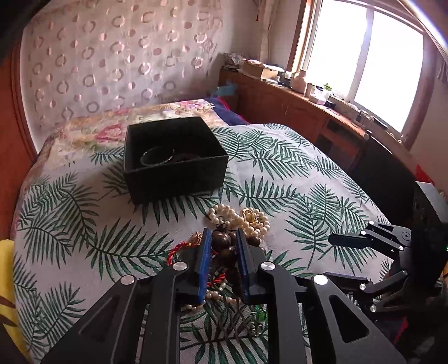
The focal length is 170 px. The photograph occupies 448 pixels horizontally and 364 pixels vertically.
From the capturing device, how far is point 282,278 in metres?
0.067

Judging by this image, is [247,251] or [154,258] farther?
[154,258]

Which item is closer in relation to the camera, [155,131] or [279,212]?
[279,212]

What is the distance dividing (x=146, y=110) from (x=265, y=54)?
1608mm

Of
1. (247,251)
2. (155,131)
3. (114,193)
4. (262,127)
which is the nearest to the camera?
(247,251)

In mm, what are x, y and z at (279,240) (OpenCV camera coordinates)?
(71, 63, 204)

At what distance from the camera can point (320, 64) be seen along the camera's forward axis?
4.204 feet

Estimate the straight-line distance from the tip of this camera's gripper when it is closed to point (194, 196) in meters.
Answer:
0.114

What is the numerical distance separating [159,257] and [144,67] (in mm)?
2047

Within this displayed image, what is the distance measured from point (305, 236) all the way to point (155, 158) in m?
0.259

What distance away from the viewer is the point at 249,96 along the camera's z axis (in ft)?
5.415

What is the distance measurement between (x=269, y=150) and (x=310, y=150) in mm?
130

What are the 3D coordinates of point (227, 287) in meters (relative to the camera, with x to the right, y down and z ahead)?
(0.004, 0.099, 0.155)

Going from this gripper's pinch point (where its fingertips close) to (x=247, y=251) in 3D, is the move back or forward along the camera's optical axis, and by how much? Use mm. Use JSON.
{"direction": "back", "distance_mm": 39}

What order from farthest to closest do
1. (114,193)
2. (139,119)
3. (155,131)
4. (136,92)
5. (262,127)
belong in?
(136,92) → (139,119) → (262,127) → (155,131) → (114,193)

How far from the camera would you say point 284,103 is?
52.79 inches

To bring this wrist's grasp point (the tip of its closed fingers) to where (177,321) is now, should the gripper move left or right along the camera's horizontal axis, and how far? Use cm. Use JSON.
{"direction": "left", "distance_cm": 1.8}

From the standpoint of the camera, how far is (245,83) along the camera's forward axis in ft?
5.321

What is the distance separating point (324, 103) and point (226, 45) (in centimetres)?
144.6

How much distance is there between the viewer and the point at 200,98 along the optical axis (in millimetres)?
2027

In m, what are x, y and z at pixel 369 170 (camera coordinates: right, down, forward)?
(0.669, -0.092, 0.574)

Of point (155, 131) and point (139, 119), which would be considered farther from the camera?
point (139, 119)

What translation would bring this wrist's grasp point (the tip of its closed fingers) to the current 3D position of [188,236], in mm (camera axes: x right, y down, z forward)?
(-41, 18, 61)

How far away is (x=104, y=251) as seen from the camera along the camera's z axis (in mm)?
155

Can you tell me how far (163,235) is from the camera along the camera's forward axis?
0.186 m

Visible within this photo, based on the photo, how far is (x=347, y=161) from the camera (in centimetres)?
129.7

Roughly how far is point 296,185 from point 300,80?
160.4cm
